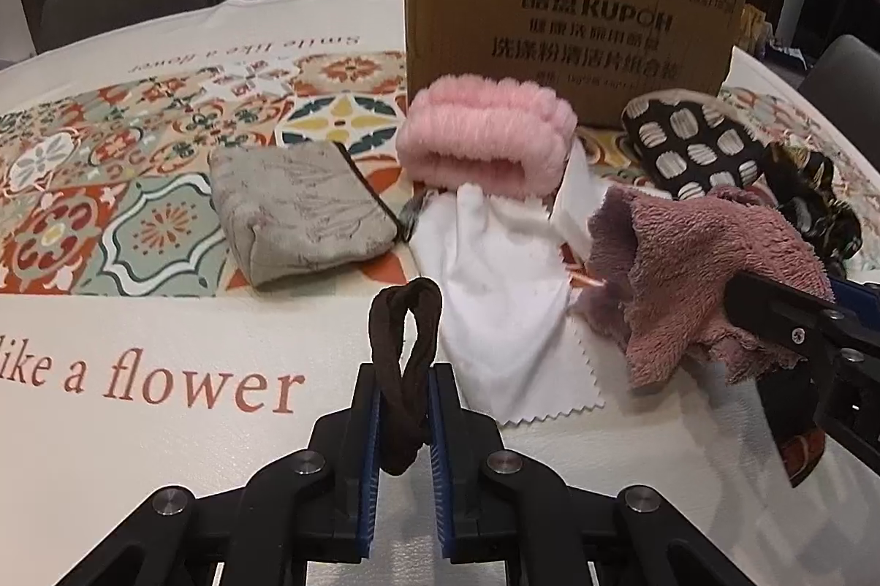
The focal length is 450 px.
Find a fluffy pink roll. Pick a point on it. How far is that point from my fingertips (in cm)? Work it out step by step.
Where the fingertips would meet: pixel (403, 380), depth: about 13.1 cm
Fluffy pink roll: pixel (482, 143), depth: about 20.8 cm
Ahead = object depth - fingertip depth = 20.8 - 13.1 = 7.7 cm
Right of the fingertips: about 3.8 cm
Down from the fingertips: about -9.2 cm
Straight-line distance = sqrt(ahead^2 + right^2 + down^2) = sqrt(7.7^2 + 3.8^2 + (-9.2)^2) = 12.6 cm
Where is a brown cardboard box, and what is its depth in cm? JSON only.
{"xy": [563, 22], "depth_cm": 23.2}
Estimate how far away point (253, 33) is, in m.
0.456
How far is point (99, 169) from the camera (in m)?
0.269
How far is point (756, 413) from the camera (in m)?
0.144
